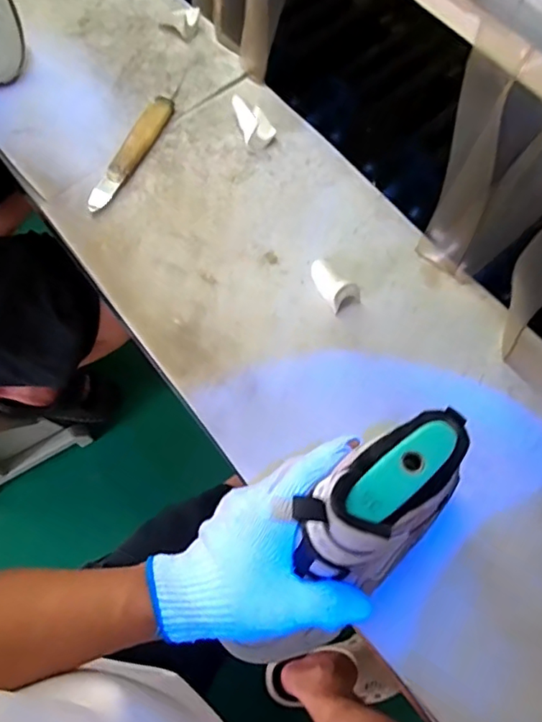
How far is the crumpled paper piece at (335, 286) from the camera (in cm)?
53.2
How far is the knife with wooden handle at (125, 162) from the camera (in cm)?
61.5
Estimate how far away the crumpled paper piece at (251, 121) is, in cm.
61.2
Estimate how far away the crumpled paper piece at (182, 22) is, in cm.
67.7
